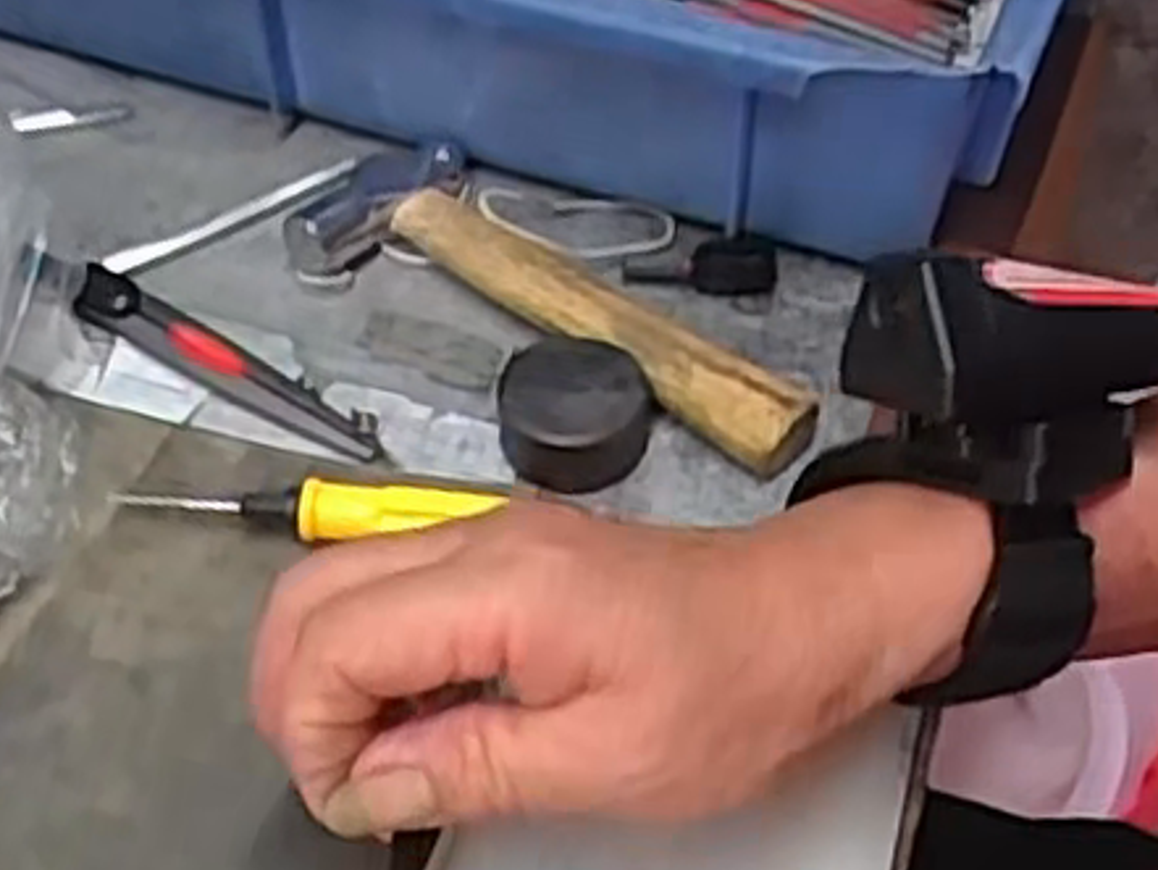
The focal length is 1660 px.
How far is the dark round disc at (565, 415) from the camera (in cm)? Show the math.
Edge pixels: (494, 413), (658, 413)
Actual size across the view: about 4.3 cm
Size in the image = 658 - 494 = 164 px
Depth = focal length * actual size / size in the image = 1660 * 4.3 / 164 = 43.5 cm
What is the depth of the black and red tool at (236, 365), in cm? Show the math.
Edge pixels: (74, 283), (387, 457)
Actual size across the view: about 9.8 cm
Size in the image = sqrt((387 - 74)^2 + (457 - 283)^2) = 358 px
Depth = focal length * actual size / size in the image = 1660 * 9.8 / 358 = 45.4 cm
